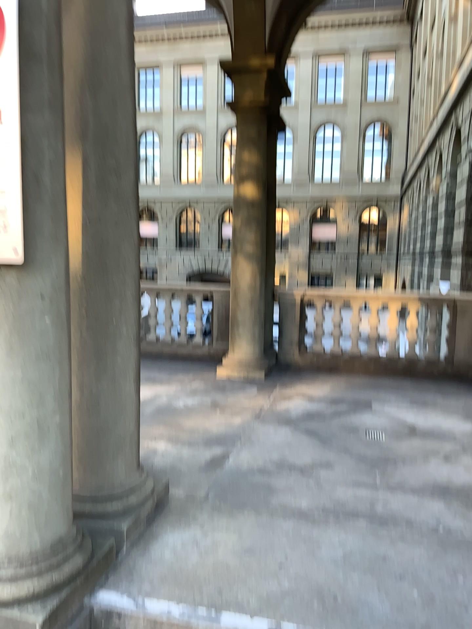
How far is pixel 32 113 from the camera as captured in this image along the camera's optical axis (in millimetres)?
1882

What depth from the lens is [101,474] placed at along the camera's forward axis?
2.68 meters

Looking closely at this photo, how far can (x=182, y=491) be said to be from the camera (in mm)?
3012

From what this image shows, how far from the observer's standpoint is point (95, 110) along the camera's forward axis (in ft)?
8.15

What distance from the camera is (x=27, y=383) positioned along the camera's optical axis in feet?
6.44

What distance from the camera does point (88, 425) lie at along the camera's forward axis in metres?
2.62

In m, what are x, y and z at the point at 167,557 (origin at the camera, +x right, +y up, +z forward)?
(-0.31, -1.15, 2.40)

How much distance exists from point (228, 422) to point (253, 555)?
179cm

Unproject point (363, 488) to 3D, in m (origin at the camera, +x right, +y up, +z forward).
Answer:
(0.75, -1.05, 3.03)

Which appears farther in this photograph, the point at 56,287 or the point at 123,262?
the point at 123,262

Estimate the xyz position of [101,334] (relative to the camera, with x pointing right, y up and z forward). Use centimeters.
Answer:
(-67, -13, 260)

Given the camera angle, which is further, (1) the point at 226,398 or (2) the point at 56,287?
(1) the point at 226,398

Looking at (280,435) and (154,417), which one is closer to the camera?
(280,435)

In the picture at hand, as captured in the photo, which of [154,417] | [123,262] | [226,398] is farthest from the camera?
[226,398]

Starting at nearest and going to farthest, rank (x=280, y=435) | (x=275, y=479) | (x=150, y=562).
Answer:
(x=150, y=562)
(x=275, y=479)
(x=280, y=435)

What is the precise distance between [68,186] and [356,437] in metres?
2.65

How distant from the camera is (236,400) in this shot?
491 cm

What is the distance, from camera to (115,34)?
248 centimetres

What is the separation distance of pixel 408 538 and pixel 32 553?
5.70 ft

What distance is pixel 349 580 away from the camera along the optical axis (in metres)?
2.23

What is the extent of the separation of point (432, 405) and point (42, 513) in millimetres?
3700

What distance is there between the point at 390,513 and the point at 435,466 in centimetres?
64

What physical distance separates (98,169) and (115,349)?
34.8 inches
